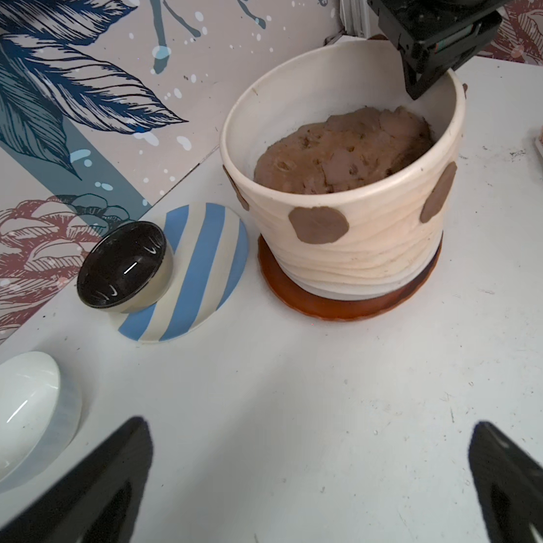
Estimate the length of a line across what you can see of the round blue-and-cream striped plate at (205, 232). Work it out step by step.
Physical size ≈ 19.6 cm
Edges: (162, 340), (208, 203)
Size in the image = √((208 − 162)² + (340 − 203)²) = 145 px
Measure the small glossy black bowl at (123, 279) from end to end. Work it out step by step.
Physical size ≈ 11.6 cm
Edges: (118, 312), (134, 221)
Size in the image = √((134 − 118)² + (312 − 221)²) = 92 px
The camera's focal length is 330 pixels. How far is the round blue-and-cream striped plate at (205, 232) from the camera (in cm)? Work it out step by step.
Depth = focal length × physical size / size in the image = 330 × 19.6 / 145 = 44.6 cm
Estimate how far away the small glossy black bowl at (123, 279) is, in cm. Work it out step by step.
Depth = focal length × physical size / size in the image = 330 × 11.6 / 92 = 41.6 cm
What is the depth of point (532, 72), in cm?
50.4
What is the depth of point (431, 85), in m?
0.288
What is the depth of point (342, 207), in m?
0.219
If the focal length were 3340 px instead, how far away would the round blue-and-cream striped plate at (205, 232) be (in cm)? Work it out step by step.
Depth = focal length × physical size / size in the image = 3340 × 19.6 / 145 = 451.5 cm
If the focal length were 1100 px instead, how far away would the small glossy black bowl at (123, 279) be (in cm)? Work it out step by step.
Depth = focal length × physical size / size in the image = 1100 × 11.6 / 92 = 138.7 cm
